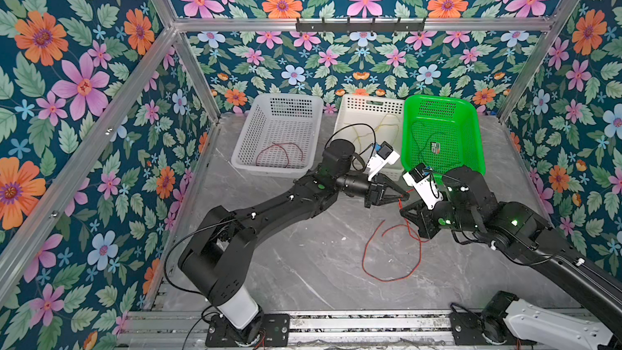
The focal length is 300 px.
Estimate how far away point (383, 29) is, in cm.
93.7
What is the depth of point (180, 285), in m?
0.830
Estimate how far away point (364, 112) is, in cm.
120.7
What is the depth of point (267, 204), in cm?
54.7
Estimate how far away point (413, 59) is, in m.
1.069
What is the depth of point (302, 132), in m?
1.158
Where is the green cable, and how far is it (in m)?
(420, 149), 1.105 m
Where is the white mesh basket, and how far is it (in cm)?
(281, 133), 115.6 cm
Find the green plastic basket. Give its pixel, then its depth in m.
(443, 133), 1.158 m
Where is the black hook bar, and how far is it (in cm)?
(323, 27), 93.4 cm
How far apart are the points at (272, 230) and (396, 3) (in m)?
0.743
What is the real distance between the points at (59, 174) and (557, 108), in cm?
129.7
